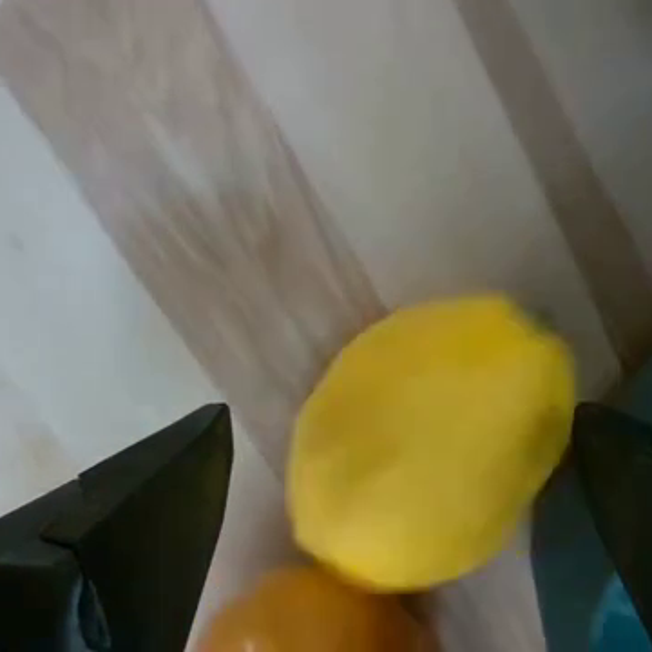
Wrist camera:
For my lab report, what is the width of the yellow lemon seen at (431, 441)? 4.7 cm.
